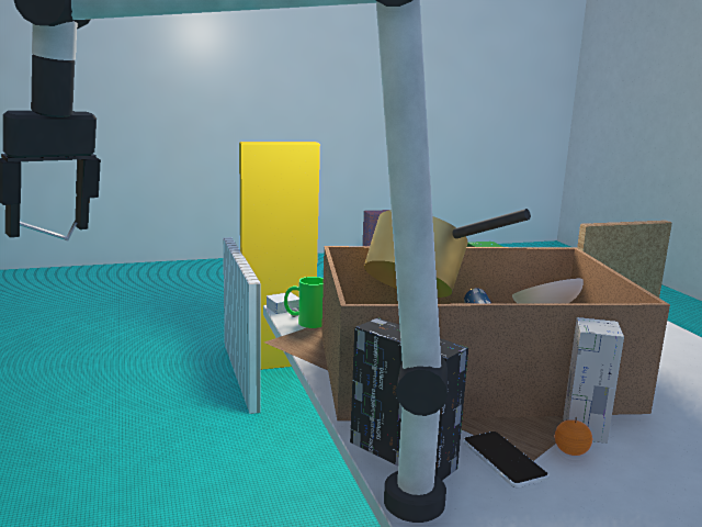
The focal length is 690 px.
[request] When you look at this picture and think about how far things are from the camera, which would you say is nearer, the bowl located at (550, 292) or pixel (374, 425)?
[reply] Of the bowl located at (550, 292) and pixel (374, 425), the camera is closer to pixel (374, 425).
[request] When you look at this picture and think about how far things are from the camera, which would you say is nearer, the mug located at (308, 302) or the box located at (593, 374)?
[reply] Of the mug located at (308, 302) and the box located at (593, 374), the camera is closer to the box.
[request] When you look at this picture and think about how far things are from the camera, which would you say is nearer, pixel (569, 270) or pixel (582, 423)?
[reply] Of pixel (569, 270) and pixel (582, 423), the camera is closer to pixel (582, 423).
